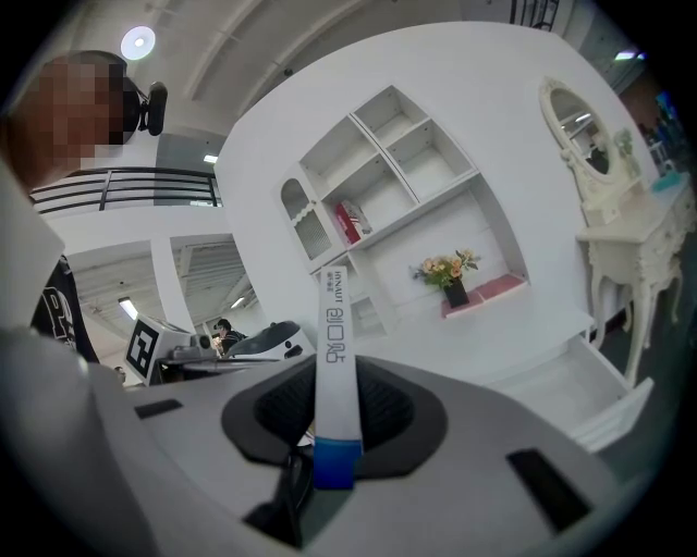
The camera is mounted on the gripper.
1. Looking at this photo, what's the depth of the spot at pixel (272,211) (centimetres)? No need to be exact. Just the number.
137
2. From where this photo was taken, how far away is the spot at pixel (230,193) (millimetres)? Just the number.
1698
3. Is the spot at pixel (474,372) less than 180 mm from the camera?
No
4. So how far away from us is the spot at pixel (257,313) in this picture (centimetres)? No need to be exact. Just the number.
496
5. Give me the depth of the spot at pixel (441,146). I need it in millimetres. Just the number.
606
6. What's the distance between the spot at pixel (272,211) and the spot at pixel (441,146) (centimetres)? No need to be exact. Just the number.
135
